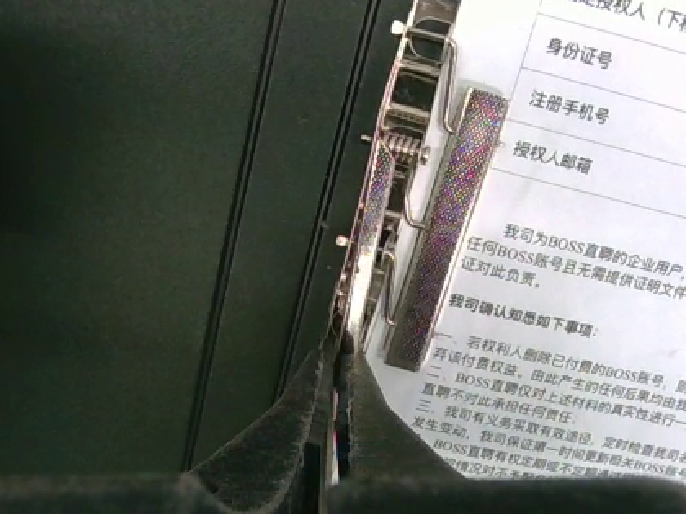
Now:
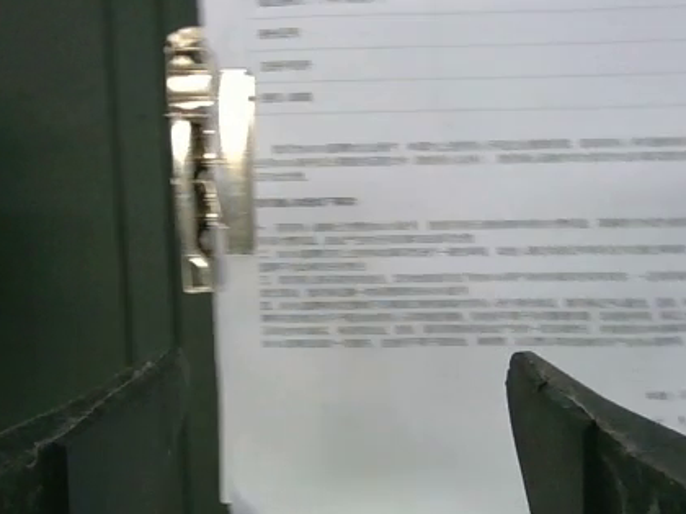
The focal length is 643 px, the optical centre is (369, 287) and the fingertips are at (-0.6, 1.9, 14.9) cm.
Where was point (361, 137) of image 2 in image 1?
[637, 246]
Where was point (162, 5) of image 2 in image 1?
out of view
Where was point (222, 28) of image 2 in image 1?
[490, 14]
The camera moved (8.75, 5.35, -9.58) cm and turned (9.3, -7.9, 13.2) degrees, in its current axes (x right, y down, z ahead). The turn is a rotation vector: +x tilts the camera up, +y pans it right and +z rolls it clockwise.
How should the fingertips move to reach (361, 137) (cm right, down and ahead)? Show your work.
Same point in image 1: (637, 246)
Lens distortion: small
Without the rotation = (637, 246) rotated by (-9.3, 7.9, -13.2) degrees = (740, 276)
Disparity in x = 740 − 361 = 379 px
Pixels from centre = 740 − 369 = 371 px
Depth = (focal length × move right − pixels from centre × move ahead) / disparity = (643 × 8.75 − 371 × (-9.58)) / 379 = (5626.25 − (-3554.18)) / 379 = 9180.43 / 379 = 24.2 cm
Right of the camera = (x − centre x) × depth / focal length = (361 − 369) × 24.2 / 643 = -0.3 cm
Down from the camera = (y − centre y) × depth / focal length = (137 − 287) × 24.2 / 643 = -5.6 cm
Offset = (right, down, depth) − fingertips = (-0.3, -5.6, 24.2) − (-0.6, 1.9, 14.9) = (0.3, -7.5, 9.3) cm
Is that point where the fingertips would close? no
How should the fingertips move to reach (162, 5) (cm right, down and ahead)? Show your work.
Same point in image 1: out of view, so can't triangulate
Depth ≈ 23.5 cm
Right of the camera ≈ -7.7 cm
Down from the camera ≈ -10.4 cm
Offset = (right, down, depth) − fingertips = (-7.7, -10.4, 23.5) − (-0.6, 1.9, 14.9) = (-7.1, -12.3, 8.6) cm
Is that point where the fingertips would close? no
